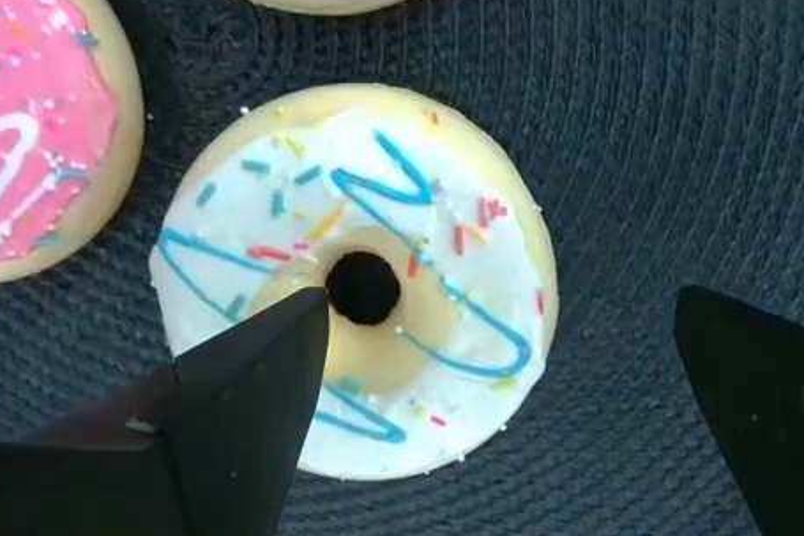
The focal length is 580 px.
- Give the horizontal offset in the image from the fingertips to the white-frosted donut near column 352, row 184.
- 2.9 cm to the left
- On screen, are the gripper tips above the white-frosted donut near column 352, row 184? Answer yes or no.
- no
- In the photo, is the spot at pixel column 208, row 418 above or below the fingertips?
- below
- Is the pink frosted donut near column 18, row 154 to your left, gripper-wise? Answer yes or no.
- yes
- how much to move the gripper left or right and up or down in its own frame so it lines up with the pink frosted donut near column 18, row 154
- 9.2 cm to the left / 3.0 cm up
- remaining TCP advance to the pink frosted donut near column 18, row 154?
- 0.7 cm
